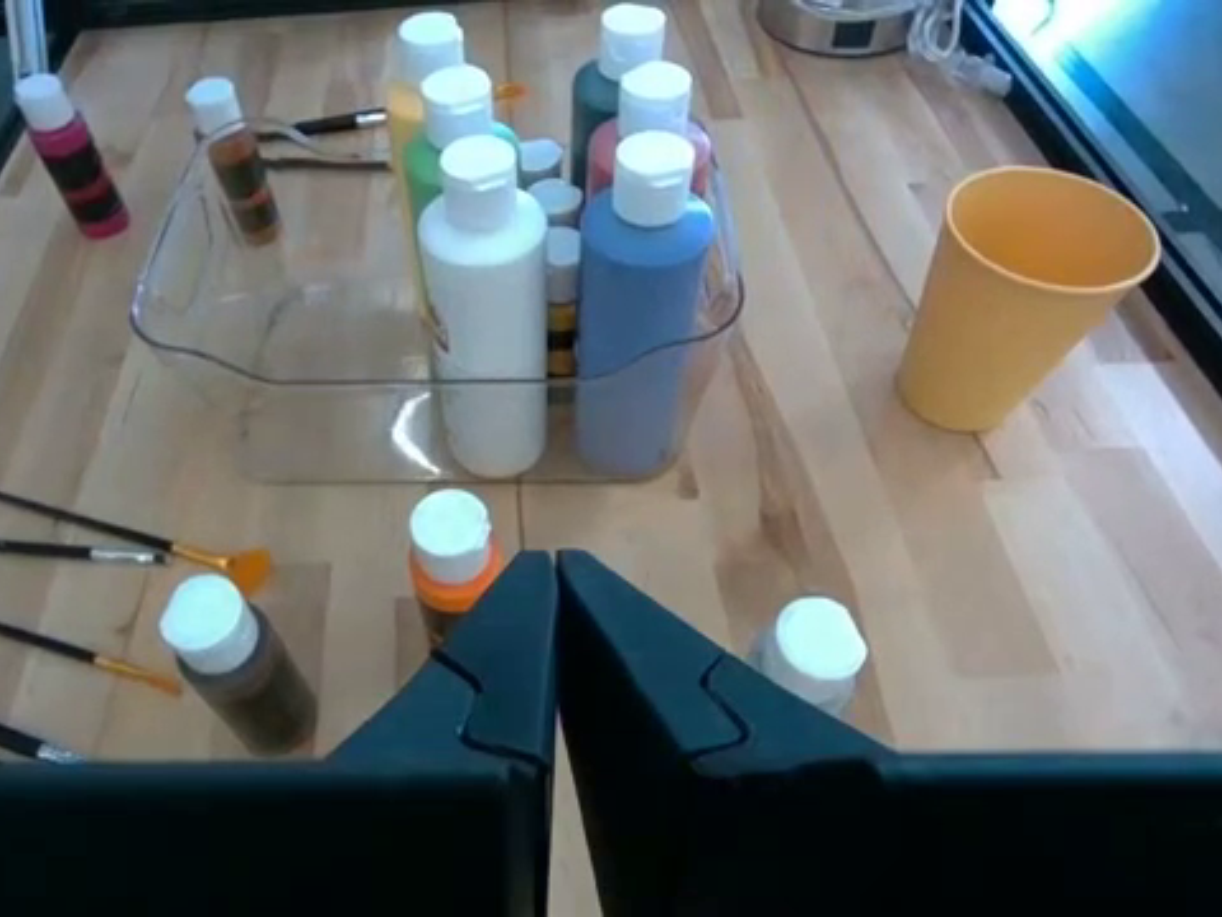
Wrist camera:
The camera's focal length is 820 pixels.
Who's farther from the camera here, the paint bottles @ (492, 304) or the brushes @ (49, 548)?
The brushes is more distant.

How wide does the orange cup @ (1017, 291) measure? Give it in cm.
7.8 cm wide.

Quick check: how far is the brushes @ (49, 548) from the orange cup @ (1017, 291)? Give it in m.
Somewhere around 0.445 m.

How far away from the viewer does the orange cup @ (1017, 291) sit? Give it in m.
The orange cup @ (1017, 291) sits about 0.327 m away.

